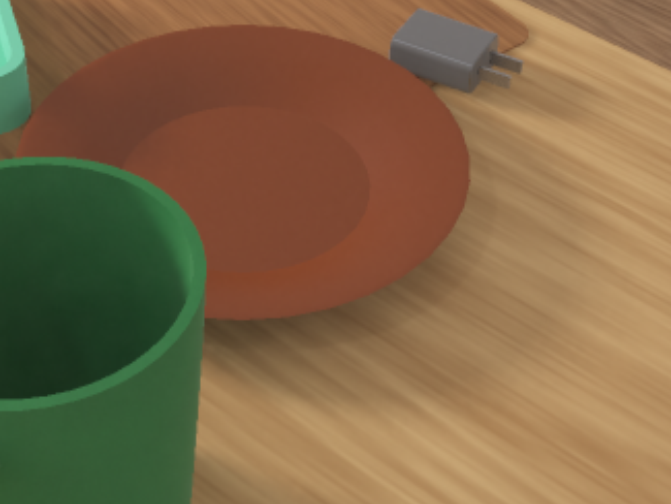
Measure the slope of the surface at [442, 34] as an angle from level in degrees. 0
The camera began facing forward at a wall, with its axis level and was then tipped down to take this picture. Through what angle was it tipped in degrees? 44
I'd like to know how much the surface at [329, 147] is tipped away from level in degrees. 0
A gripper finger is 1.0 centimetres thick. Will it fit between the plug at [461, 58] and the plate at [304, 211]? yes
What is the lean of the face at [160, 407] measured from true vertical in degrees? 4
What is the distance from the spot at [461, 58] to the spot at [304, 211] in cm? 10.8
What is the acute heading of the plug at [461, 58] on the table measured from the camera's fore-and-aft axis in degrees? 64
